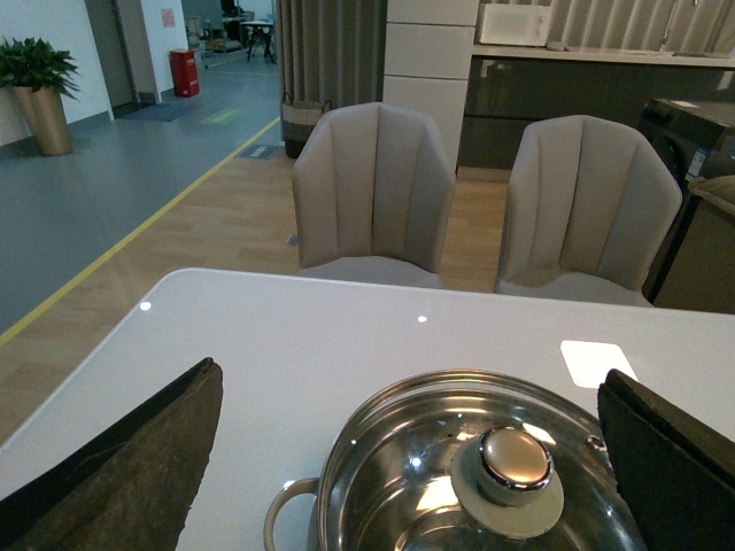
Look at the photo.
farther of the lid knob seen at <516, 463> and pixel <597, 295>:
pixel <597, 295>
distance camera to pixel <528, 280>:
1434 mm
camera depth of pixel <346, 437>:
351 mm
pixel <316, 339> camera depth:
692 mm
